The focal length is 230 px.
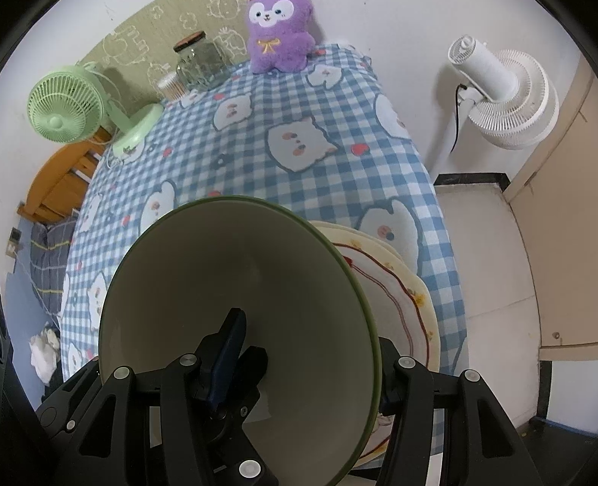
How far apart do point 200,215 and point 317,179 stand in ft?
0.613

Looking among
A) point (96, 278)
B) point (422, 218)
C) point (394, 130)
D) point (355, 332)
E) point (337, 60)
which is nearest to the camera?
point (355, 332)

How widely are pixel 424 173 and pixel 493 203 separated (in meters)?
1.087

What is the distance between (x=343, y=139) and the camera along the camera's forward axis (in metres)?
0.275

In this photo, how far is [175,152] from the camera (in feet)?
1.142

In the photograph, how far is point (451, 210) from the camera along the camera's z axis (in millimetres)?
930

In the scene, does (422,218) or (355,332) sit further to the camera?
(422,218)

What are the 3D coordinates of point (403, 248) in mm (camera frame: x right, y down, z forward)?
(101, 4, 210)

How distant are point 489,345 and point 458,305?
3.039 ft

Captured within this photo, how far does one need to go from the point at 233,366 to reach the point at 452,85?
0.809 metres

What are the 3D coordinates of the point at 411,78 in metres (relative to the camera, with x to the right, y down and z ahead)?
(0.311, -0.462, 0.474)

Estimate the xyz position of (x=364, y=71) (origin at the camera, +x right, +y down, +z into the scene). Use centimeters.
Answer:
(11.6, -30.9, 32.6)

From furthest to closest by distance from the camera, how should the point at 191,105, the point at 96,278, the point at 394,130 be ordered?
the point at 191,105, the point at 96,278, the point at 394,130

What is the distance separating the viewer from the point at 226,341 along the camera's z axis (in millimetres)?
86

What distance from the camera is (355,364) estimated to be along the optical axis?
6.7 cm

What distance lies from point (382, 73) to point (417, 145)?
0.351 m

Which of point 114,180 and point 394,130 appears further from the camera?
point 114,180

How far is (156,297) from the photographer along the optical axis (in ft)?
0.354

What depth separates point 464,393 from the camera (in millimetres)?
50

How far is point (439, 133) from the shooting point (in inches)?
26.18

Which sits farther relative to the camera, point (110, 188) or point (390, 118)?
point (110, 188)

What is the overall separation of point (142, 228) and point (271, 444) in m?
0.337

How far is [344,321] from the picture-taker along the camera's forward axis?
7.3cm
